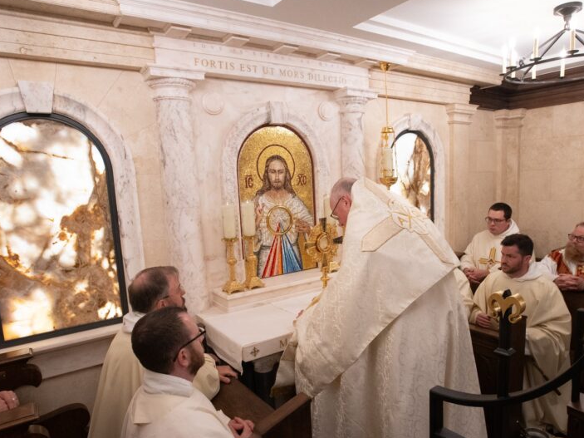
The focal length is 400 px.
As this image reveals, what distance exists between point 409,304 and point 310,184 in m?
2.91

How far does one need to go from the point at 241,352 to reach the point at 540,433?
8.92ft

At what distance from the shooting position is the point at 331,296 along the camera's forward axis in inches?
98.9

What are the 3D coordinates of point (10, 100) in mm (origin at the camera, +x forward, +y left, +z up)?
(3500, 2262, 948)

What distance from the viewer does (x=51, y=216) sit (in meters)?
3.73

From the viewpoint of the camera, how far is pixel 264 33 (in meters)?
4.27

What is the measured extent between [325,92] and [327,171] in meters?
1.00

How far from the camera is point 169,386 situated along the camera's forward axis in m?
1.84

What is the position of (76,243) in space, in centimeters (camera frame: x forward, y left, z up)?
(384, 196, -24)

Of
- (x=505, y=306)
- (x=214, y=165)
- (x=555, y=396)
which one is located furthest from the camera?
(x=214, y=165)

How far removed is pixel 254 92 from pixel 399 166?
2633 millimetres

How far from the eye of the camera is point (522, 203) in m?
7.66

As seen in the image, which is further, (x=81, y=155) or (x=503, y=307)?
(x=81, y=155)

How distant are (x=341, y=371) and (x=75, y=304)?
2.71 meters

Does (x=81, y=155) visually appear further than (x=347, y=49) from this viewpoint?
No

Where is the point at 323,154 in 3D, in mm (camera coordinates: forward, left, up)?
(5094, -407, 801)

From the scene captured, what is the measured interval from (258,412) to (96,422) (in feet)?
3.54

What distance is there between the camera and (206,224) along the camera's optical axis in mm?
4440

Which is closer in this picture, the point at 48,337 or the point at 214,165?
the point at 48,337

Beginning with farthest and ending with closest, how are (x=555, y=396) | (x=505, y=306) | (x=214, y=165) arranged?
(x=214, y=165)
(x=555, y=396)
(x=505, y=306)

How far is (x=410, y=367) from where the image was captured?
241 cm

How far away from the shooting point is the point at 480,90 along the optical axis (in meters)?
7.08

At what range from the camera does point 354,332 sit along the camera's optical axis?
239cm
